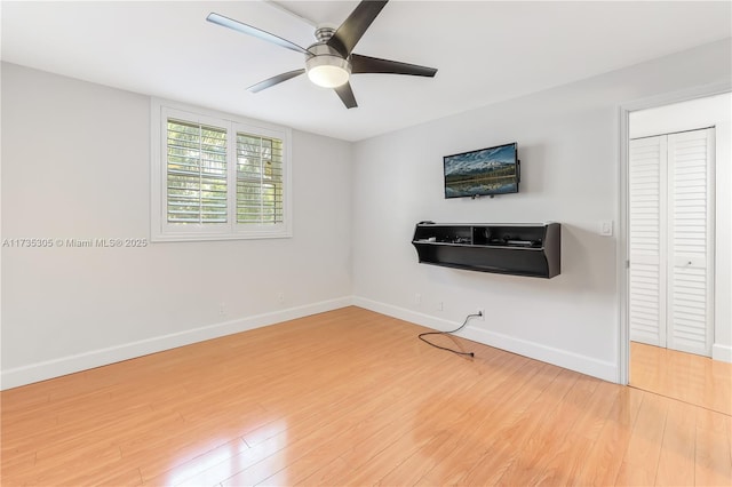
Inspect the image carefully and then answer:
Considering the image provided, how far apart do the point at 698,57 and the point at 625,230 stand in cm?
128

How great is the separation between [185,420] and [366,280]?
3.04 m

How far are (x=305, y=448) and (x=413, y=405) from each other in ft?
2.70

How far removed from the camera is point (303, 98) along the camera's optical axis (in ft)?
10.5

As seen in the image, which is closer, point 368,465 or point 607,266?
point 368,465

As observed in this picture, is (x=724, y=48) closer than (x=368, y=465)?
No

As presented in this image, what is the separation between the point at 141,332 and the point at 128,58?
8.03 feet

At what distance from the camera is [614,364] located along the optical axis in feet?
8.50

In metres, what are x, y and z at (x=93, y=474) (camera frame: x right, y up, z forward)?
(-1.43, -1.21, 1.66)

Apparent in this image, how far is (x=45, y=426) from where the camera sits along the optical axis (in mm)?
2053

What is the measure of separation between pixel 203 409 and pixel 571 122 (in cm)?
378

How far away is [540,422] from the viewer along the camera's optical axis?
2.08 meters

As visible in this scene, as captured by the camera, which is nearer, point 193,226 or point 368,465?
point 368,465

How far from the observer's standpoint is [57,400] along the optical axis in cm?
235

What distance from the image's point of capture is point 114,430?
6.62 feet

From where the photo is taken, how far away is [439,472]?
1671 mm

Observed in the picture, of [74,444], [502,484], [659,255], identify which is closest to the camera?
[502,484]

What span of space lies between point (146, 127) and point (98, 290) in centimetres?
164

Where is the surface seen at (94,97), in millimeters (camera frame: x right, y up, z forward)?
(-2468, 1325, 2879)

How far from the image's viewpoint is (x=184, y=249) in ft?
11.3

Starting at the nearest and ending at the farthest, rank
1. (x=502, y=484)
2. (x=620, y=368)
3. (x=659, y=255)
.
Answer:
(x=502, y=484) < (x=620, y=368) < (x=659, y=255)

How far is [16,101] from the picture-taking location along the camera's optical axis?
2.54 m

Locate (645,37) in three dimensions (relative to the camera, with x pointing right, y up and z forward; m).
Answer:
(1.88, 1.39, 2.13)
